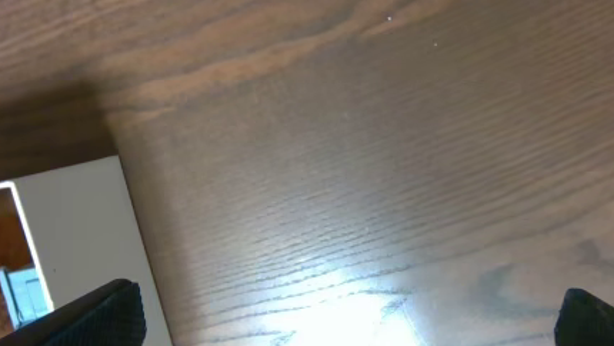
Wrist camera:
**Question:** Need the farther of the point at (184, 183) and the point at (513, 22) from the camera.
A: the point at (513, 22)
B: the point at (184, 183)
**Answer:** B

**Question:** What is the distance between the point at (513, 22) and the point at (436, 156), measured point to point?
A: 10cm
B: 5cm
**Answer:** A

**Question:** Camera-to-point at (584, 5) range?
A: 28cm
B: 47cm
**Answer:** A

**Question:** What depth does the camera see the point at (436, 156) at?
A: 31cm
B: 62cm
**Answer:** A

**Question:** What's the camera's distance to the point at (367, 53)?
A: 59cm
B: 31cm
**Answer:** B

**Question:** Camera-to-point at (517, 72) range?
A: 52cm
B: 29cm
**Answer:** B

